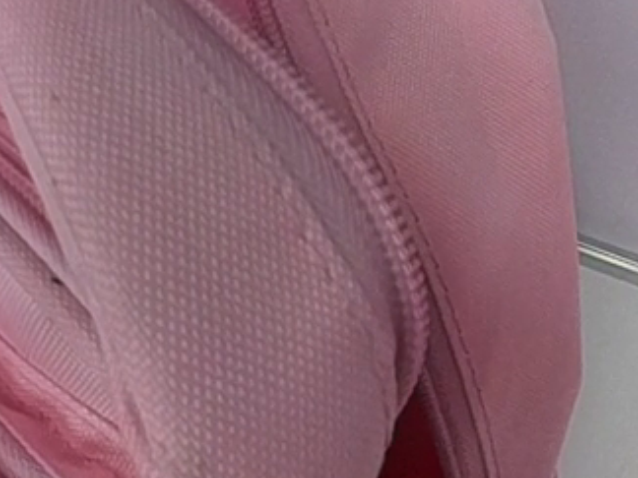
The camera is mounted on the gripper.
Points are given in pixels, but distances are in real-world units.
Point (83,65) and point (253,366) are 3.8 centimetres apart.
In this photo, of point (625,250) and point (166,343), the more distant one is point (625,250).
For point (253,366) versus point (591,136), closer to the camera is point (253,366).
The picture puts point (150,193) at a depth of 6.8 centimetres.
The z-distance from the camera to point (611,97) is 46.4 centimetres.
